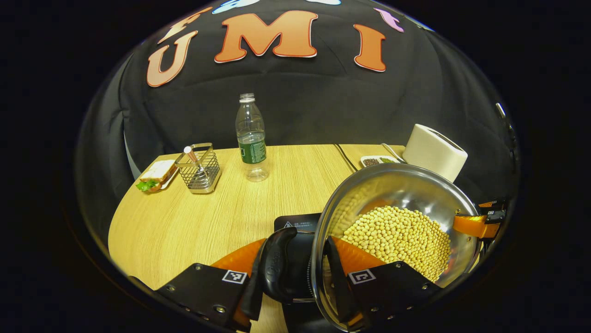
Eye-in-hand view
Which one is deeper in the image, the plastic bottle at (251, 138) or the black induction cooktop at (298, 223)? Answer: Of the two, the black induction cooktop at (298, 223) and the plastic bottle at (251, 138), the farther is the plastic bottle.
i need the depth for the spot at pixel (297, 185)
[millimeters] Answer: In camera coordinates, the spot at pixel (297, 185) has a depth of 329 millimeters.
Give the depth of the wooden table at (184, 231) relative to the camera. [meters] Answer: The z-distance from the camera to the wooden table at (184, 231) is 0.209 meters.
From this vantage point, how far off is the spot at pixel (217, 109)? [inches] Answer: In this image, the depth of the spot at pixel (217, 109) is roughly 18.7 inches.
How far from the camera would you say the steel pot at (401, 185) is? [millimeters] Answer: The estimated depth of the steel pot at (401, 185) from the camera is 188 millimeters.
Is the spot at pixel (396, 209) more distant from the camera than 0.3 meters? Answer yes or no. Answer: no
